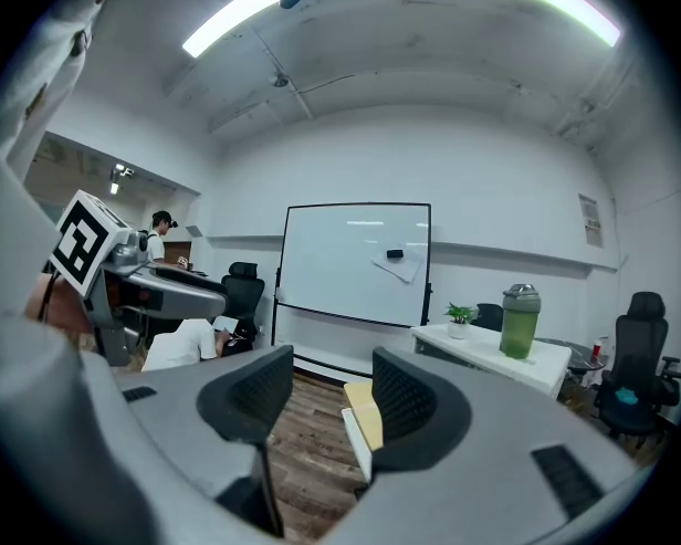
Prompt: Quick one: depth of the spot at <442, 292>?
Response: 133.1 centimetres

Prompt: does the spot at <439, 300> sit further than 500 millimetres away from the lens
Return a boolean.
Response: True

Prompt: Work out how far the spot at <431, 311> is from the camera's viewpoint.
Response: 135.1 centimetres

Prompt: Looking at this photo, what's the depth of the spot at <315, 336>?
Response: 161.1 centimetres

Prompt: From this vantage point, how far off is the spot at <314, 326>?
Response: 161.6 centimetres

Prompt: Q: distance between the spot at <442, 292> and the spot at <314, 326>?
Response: 124.1 centimetres

